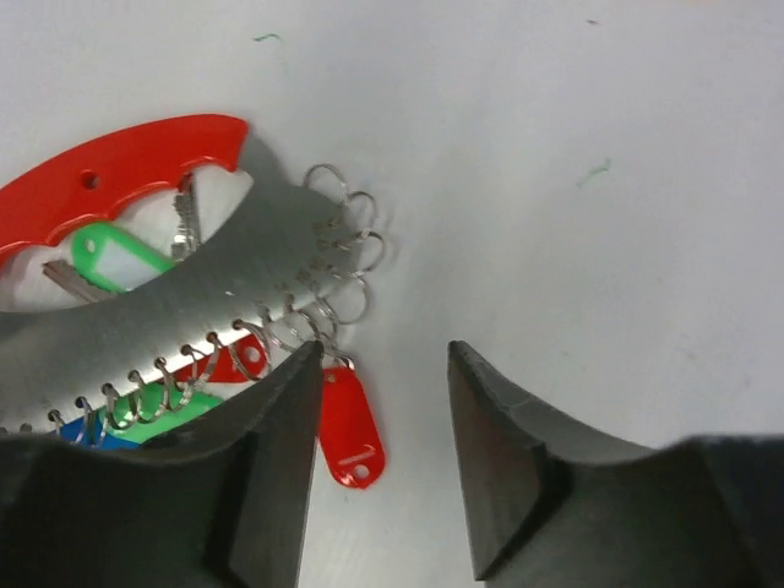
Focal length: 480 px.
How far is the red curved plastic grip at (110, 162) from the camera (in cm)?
17.3
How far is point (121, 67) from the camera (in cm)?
17.5
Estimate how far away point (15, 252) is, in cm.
16.9
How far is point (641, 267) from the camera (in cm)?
18.7
